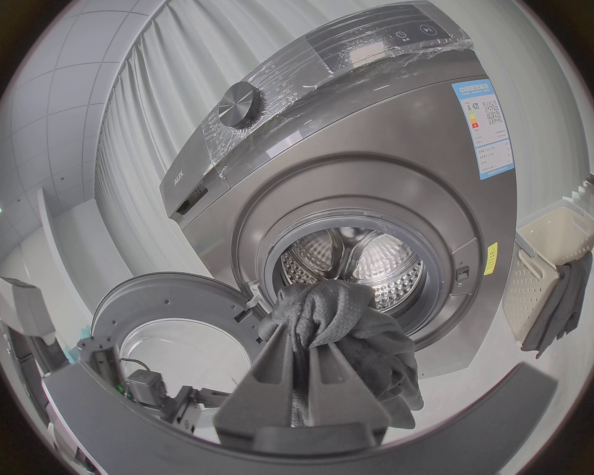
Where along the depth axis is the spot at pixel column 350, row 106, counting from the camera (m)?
~0.133 m
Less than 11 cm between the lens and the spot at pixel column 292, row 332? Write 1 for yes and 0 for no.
1
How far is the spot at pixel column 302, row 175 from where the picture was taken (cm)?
~19.6 cm
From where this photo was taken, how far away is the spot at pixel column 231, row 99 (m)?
~0.154 m
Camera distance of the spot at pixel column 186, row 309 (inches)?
~9.9 in
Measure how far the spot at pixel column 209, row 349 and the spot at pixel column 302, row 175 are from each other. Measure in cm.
~37.6 cm
